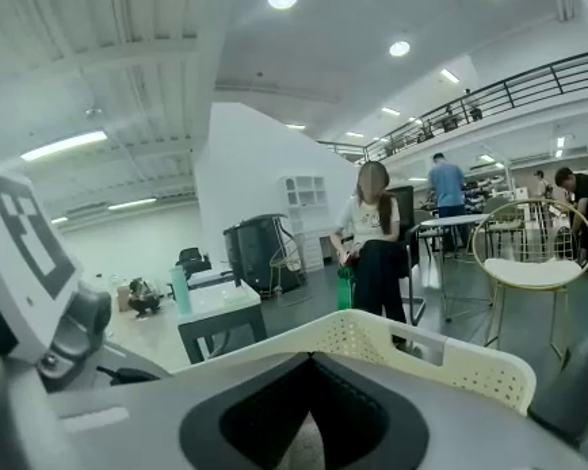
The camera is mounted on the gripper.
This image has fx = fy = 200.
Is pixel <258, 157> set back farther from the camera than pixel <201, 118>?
yep
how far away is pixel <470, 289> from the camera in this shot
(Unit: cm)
Approximately 140 centimeters.
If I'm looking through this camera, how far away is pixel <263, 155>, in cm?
Estimated at 398 centimeters.
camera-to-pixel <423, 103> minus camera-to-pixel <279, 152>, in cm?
My estimate is 112 centimeters.
